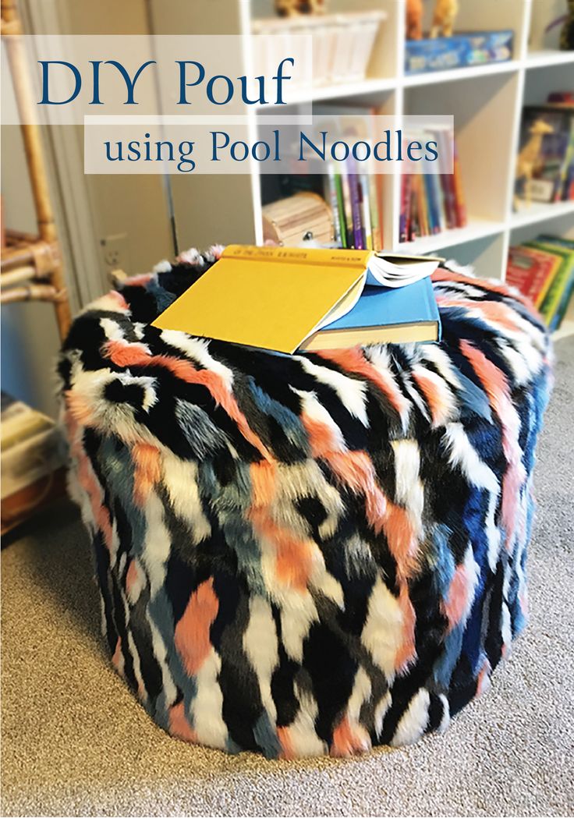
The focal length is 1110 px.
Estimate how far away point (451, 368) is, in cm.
110.0
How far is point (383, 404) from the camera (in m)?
1.064
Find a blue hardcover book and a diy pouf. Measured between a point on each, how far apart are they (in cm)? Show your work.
Blue hardcover book: pixel (384, 318), depth ≈ 113.5 cm
Diy pouf: pixel (308, 515), depth ≈ 105.6 cm
Difference in the image plane ≈ 20.9 cm
Depth difference = 113.5 - 105.6 = 7.9 cm
Straight-line distance = √(difference in the image plane² + depth difference²) = √(20.9² + 7.9²) = 22.3 cm
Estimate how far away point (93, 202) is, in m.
1.694
